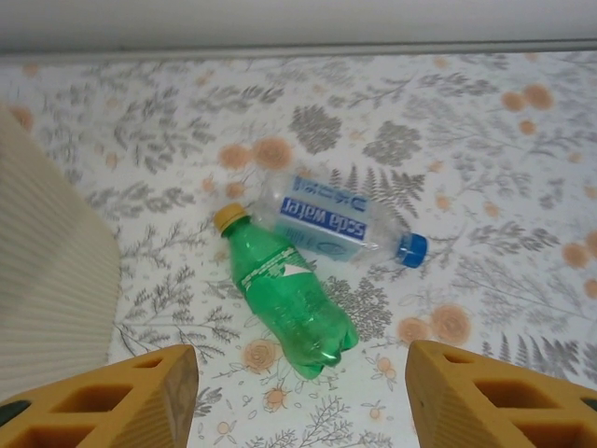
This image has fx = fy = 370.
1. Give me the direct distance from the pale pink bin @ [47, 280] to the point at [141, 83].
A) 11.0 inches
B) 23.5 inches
A
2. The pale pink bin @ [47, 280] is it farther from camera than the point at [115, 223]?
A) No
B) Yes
A
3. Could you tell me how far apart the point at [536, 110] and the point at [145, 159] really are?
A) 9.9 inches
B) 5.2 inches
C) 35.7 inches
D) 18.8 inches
D
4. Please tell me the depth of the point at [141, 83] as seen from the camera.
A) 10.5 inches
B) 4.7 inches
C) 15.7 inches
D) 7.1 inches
C
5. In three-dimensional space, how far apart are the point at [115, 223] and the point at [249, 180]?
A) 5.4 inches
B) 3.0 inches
A
